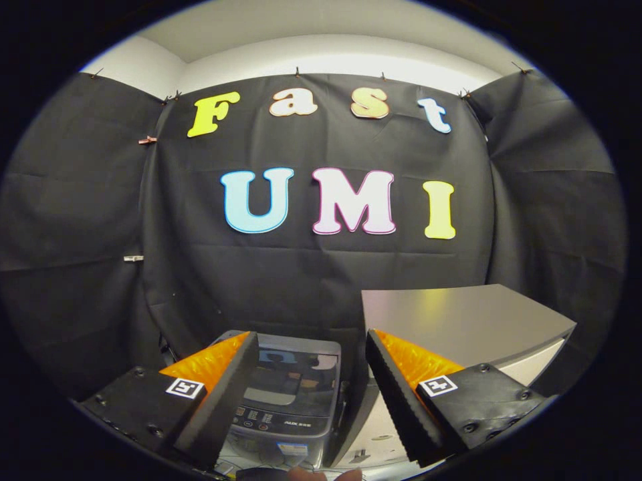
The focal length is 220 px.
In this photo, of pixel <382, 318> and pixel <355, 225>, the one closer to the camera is pixel <382, 318>.
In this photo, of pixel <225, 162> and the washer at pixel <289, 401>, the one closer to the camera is the washer at pixel <289, 401>.
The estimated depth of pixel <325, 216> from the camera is 90.4cm.
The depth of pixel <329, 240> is 90.4cm.
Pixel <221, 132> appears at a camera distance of 89.4cm.
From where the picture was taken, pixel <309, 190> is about 90.5cm away.
